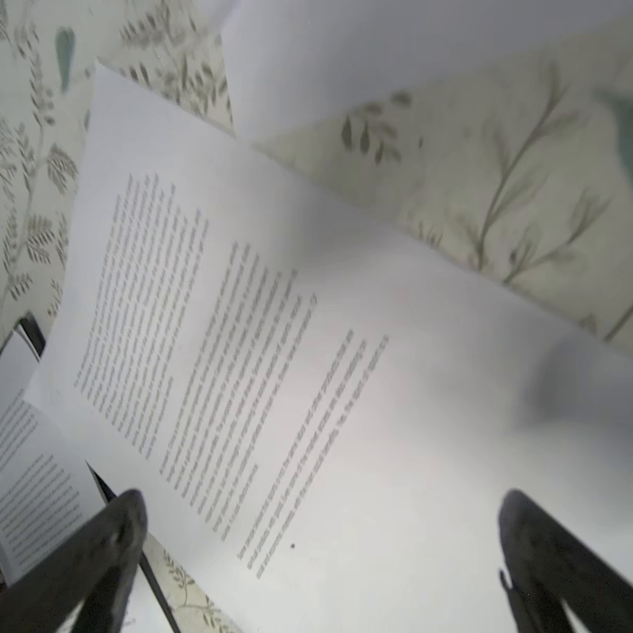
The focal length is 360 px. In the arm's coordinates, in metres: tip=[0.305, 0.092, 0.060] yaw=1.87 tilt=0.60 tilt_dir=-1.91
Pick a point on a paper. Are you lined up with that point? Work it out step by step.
Paper: at (323, 394)
Where the gripper would land, going straight down: (383, 431)
Gap right in the image ≈ -0.026 m
Gap up in the image ≈ 0.009 m
Image right, in the arm's axes = (cos(yaw), sin(yaw)) = (cos(1.87), sin(1.87)) = (-0.295, 0.956)
Image up, in the arm's axes = (-sin(yaw), cos(yaw)) = (-0.956, -0.295)
Move = gap right * image right + gap up * image up = -0.026 * (-0.295, 0.956) + 0.009 * (-0.956, -0.295) = (-0.001, -0.028) m
New position = tip + move = (0.305, 0.092) + (-0.001, -0.028) = (0.304, 0.064) m
Distance to move = sqrt((-0.001)^2 + (-0.028)^2) = 0.028 m
Lined up (within 0.02 m)? 0.028 >= 0.02, so no
